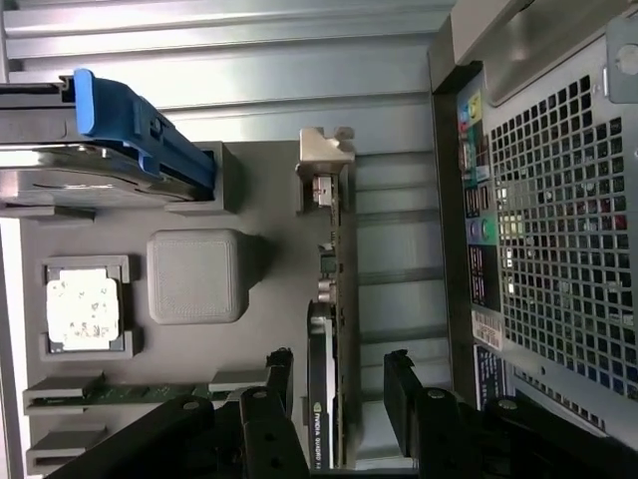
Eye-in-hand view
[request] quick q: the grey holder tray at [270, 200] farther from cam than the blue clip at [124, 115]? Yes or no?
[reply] Yes.
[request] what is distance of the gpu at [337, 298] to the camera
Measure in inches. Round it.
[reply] 7
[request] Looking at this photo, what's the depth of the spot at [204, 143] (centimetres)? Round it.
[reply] 22
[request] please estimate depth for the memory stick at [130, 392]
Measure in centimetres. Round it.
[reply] 24
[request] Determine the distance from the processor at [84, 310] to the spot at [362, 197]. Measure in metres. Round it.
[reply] 0.19
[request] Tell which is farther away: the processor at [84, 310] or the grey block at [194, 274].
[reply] processor
